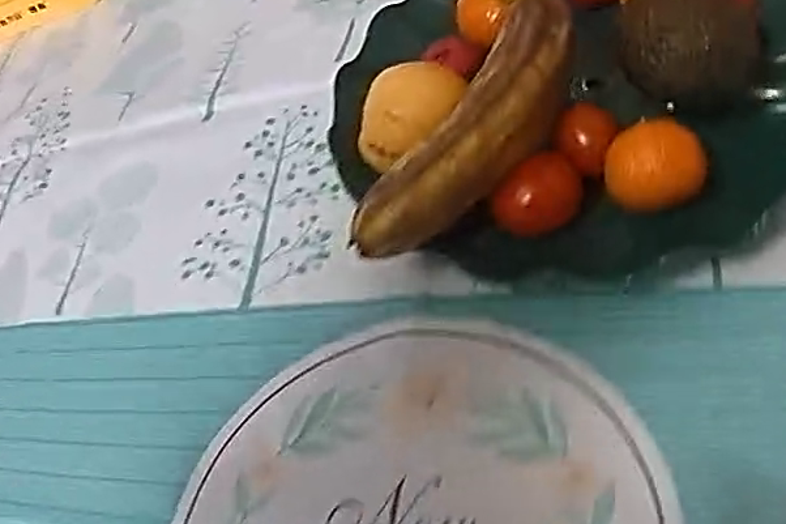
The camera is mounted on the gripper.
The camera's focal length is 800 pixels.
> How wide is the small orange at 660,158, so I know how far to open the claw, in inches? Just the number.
1.5
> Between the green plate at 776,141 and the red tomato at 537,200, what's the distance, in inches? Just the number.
4.1
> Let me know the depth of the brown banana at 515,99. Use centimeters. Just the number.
29.1
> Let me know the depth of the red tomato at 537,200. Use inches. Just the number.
12.0
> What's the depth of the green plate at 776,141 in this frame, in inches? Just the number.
12.0
